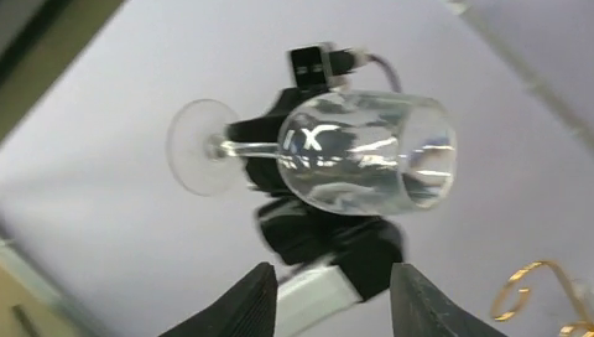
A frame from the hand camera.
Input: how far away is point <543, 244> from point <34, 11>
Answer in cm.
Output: The distance separating point <34, 11> and point <543, 244> is roughly 203.2 cm.
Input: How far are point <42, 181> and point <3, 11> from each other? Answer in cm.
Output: The estimated distance from point <3, 11> to point <42, 181> is 149.4 cm.
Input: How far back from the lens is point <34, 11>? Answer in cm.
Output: In this image, the depth of point <34, 11> is roughly 214.3 cm.
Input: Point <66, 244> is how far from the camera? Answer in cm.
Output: Point <66, 244> appears at a camera distance of 98.0 cm.
